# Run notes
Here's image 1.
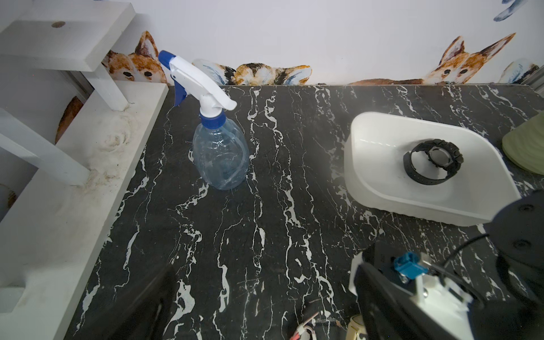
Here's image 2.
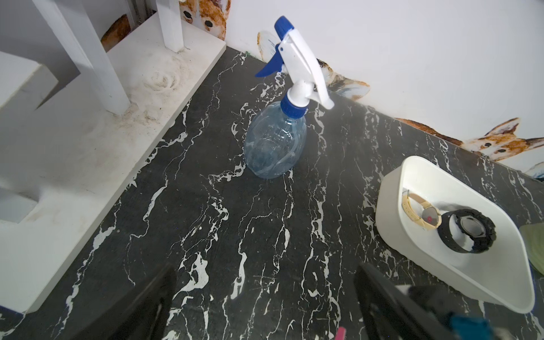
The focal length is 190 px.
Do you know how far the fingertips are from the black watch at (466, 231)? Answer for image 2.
16.6 inches, roughly.
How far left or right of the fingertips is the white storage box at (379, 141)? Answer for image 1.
It's 8.6 inches to the right.
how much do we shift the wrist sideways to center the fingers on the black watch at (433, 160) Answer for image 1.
11.8 inches to the right.
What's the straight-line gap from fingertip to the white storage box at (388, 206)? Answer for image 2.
It's 11.4 inches.
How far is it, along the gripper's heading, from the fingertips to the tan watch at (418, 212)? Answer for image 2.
Around 8.7 inches to go.
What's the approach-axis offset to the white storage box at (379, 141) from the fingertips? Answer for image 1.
11.2 inches along the approach axis.
